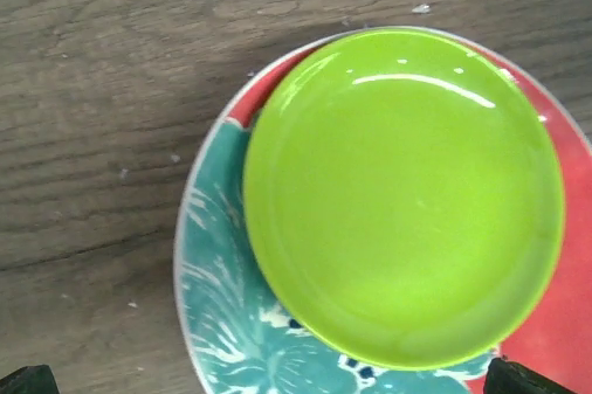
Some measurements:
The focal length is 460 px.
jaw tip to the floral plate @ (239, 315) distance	9.9 cm
